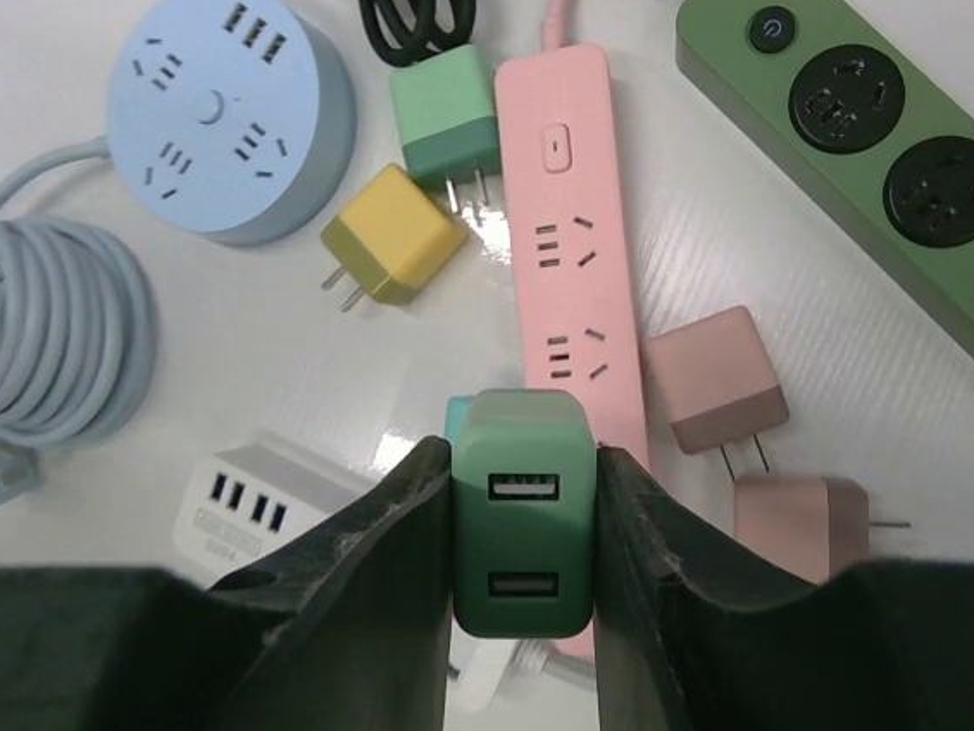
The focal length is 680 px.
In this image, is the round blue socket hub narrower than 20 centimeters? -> yes
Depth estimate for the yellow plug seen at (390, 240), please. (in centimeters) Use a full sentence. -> From where the picture was taken, the yellow plug seen at (390, 240) is about 27.0 centimeters away.
